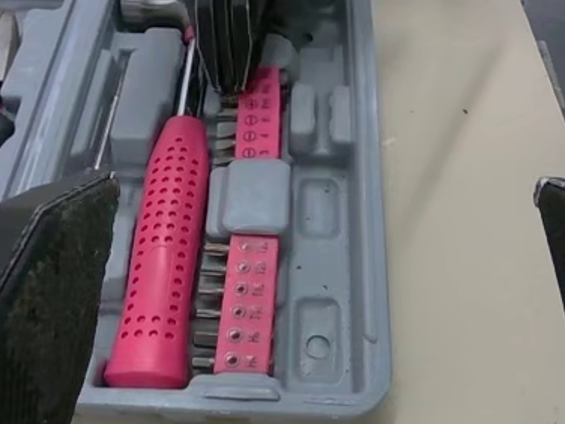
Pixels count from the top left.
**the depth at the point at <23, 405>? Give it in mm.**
66mm.

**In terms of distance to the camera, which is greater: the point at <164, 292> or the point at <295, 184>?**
The point at <295, 184>.

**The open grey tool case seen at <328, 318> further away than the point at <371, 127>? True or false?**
False.

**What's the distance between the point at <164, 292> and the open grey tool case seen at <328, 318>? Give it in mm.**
50mm.

